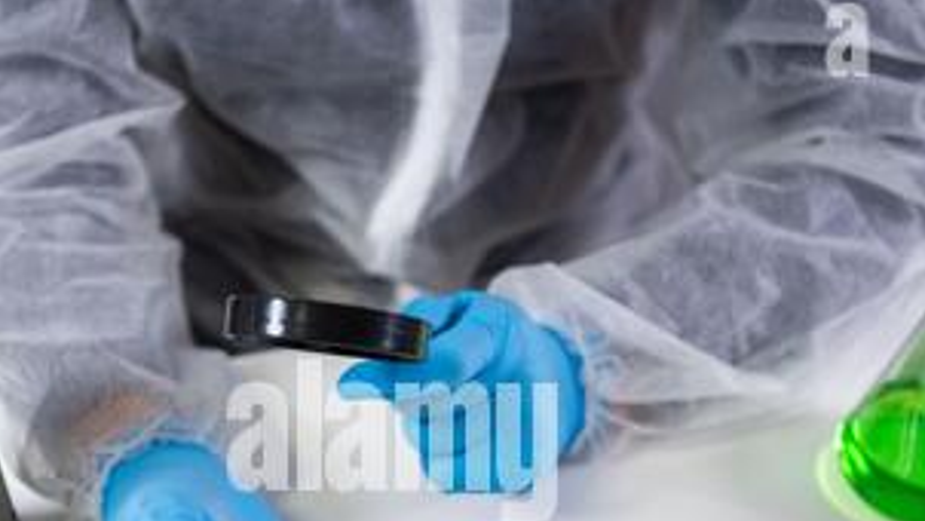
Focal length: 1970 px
(1) Range to the magnifying glass at (323, 326)? No need to be exact. Say it as you would aloud.
Solution: eighty centimetres
